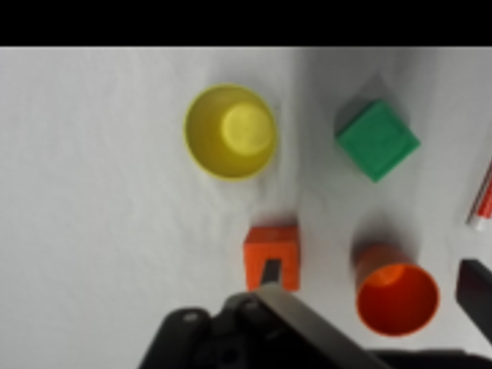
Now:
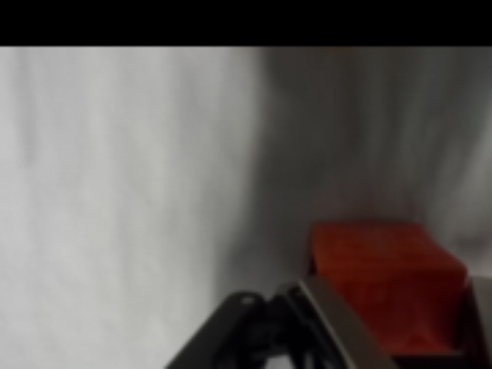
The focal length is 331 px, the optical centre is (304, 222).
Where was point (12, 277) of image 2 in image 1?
[124, 261]
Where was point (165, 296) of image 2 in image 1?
[191, 266]
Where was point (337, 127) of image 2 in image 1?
[256, 189]
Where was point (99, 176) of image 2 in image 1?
[160, 216]
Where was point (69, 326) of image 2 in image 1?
[149, 283]
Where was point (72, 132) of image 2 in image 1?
[149, 199]
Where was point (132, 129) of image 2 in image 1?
[173, 196]
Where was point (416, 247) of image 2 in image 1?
[283, 236]
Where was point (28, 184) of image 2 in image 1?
[132, 221]
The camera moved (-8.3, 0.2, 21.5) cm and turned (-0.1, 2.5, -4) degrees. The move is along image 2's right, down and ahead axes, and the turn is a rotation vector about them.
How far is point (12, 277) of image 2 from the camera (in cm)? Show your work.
Same point in image 1: (124, 261)
Lens distortion: small
With the camera's turn undone = (124, 261) rotated by (0.1, -2.5, 4) degrees = (103, 248)
Parallax in x = 103 - 12 = 91 px
Pixels from centre = 103 - 304 = -201 px
Depth = (focal length * move right - pixels from centre * move ahead) / parallax = (331 * (-8.3) - (-201) * 21.5) / 91 = (-2747.3 - (-4321.5)) / 91 = 1574.2 / 91 = 17.3 cm
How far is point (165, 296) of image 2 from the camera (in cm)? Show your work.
Same point in image 1: (191, 266)
Lens distortion: small
With the camera's turn undone = (191, 266) rotated by (0.1, -2.5, 4) degrees = (172, 257)
Parallax in y = 257 - 296 = -39 px
Pixels from centre = 257 - 222 = 35 px
Depth = (focal length * move down - pixels from centre * move ahead) / parallax = (331 * 0.2 - 35 * 21.5) / (-39) = (66.2 - 752.5) / (-39) = -686.3 / (-39) = 17.6 cm
